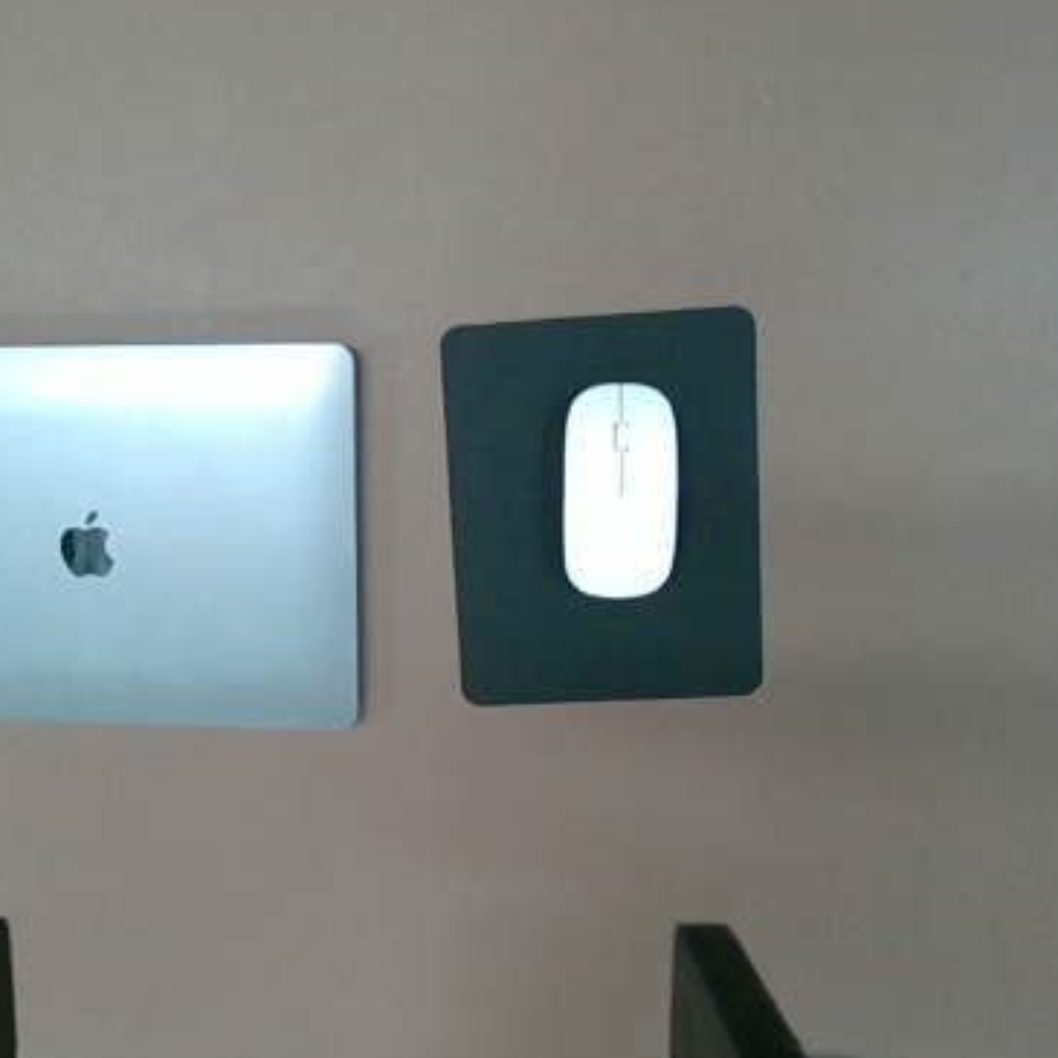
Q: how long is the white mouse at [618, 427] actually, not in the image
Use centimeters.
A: About 11.3 centimeters
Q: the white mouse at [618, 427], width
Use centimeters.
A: About 5.9 centimeters
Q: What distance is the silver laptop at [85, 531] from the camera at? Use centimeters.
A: About 62.6 centimeters
